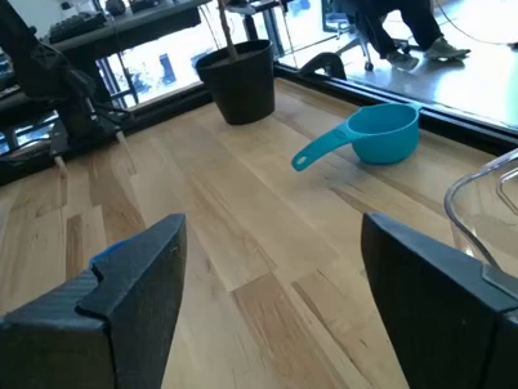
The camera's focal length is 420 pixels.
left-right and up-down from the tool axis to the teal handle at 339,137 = right by 9 centimetres / down by 7 centimetres
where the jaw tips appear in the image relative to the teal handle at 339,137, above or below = below
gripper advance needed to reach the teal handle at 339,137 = 30 centimetres
